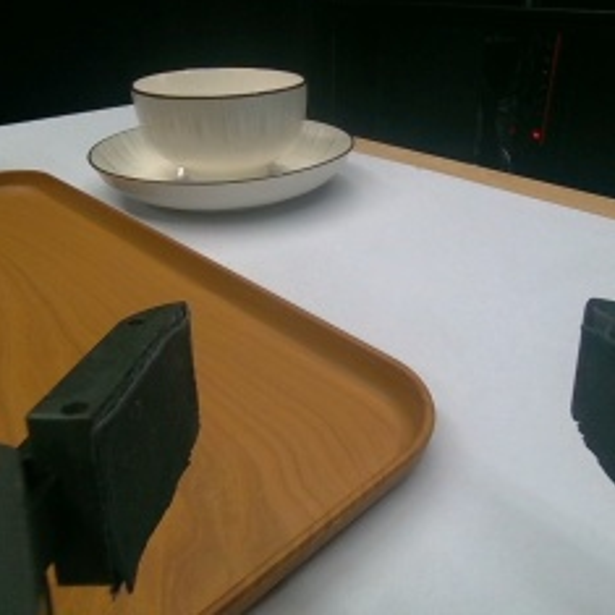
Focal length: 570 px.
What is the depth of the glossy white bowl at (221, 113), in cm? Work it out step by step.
Physical size ≈ 10.0 cm
Edge pixels: (140, 124), (299, 124)
Size in pixels = 299 - 140 = 159 px
Depth = focal length * physical size / size in pixels = 570 * 10.0 / 159 = 35.8 cm
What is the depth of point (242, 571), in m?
0.142
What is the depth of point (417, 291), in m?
0.275
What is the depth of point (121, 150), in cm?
41.3
